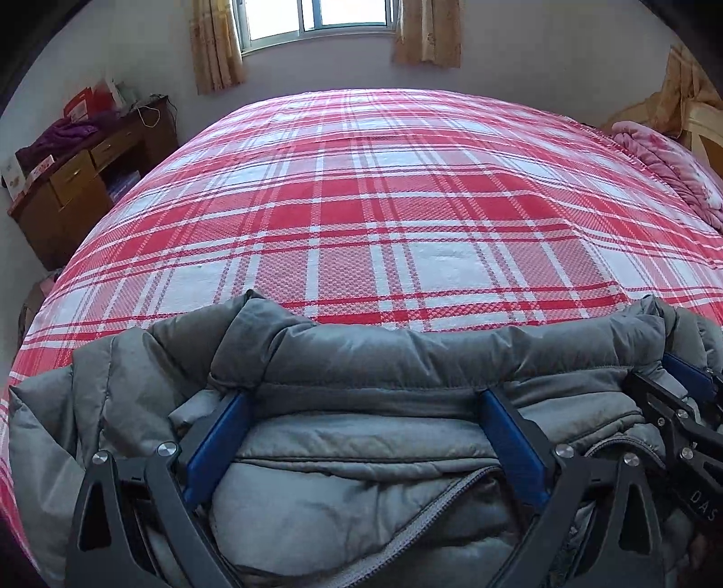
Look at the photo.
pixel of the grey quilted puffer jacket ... column 361, row 434
